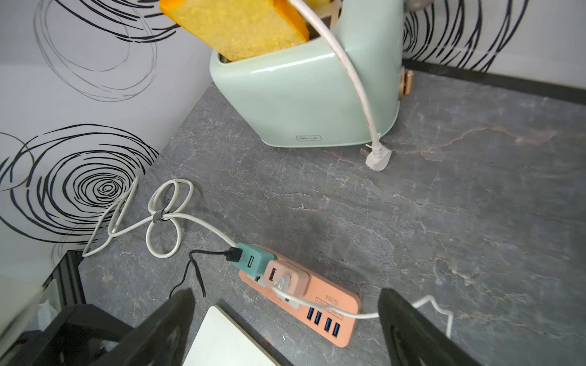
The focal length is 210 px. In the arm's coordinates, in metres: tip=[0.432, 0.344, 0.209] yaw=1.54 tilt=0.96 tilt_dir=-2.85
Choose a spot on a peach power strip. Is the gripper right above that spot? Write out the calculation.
Peach power strip: pixel (310, 286)
Where the gripper would land: (351, 289)
Gap right in the picture ≈ -0.045 m
Gap up in the picture ≈ 0.003 m
Picture right, in the arm's axes = (cos(yaw), sin(yaw)) = (cos(1.54), sin(1.54)) = (0.031, 1.000)
Picture up, in the arm's axes = (-sin(yaw), cos(yaw)) = (-1.000, 0.031)
Move = gap right * picture right + gap up * picture up = -0.045 * (0.031, 1.000) + 0.003 * (-1.000, 0.031) = (-0.004, -0.045) m
Goal = tip + move = (0.432, 0.344) + (-0.004, -0.045) = (0.428, 0.299) m
Length of the move = sqrt((-0.004)^2 + (-0.045)^2) = 0.045 m
Lined up (within 0.02 m)? 0.045 >= 0.02, so no
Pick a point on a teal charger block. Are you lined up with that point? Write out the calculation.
Teal charger block: pixel (255, 258)
Where the gripper would land: (351, 289)
Gap right in the picture ≈ -0.095 m
Gap up in the picture ≈ 0.030 m
Picture right, in the arm's axes = (cos(yaw), sin(yaw)) = (cos(1.54), sin(1.54)) = (0.031, 1.000)
Picture up, in the arm's axes = (-sin(yaw), cos(yaw)) = (-1.000, 0.031)
Move = gap right * picture right + gap up * picture up = -0.095 * (0.031, 1.000) + 0.030 * (-1.000, 0.031) = (-0.033, -0.094) m
Goal = tip + move = (0.432, 0.344) + (-0.033, -0.094) = (0.399, 0.250) m
Length of the move = sqrt((-0.033)^2 + (-0.094)^2) = 0.100 m
Lined up (within 0.02 m)? 0.100 >= 0.02, so no
